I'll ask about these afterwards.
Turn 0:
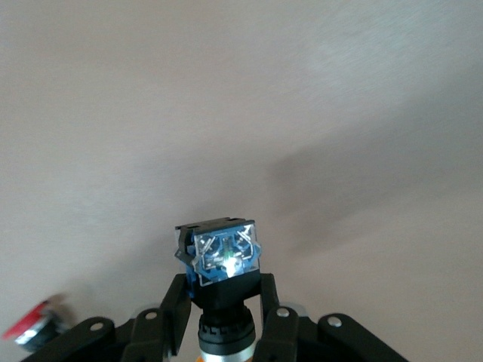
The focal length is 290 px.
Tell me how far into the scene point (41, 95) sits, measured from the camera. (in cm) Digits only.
24.0

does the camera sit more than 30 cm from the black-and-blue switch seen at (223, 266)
no

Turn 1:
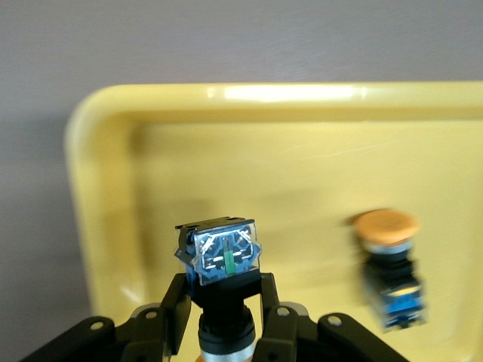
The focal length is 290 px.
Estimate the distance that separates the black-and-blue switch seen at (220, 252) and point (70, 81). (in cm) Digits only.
14.4

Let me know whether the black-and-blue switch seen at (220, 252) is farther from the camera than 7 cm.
yes

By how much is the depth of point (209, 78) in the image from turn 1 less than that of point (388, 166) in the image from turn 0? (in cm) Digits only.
3.7

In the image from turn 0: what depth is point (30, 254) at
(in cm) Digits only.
27.5

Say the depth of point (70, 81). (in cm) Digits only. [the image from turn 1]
18.1

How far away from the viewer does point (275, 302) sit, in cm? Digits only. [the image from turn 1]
12.5

